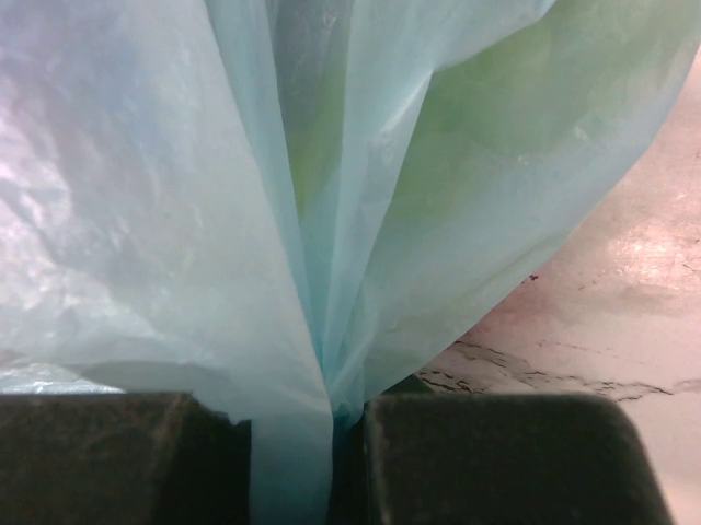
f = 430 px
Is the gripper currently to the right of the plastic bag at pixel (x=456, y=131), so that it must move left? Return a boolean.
false
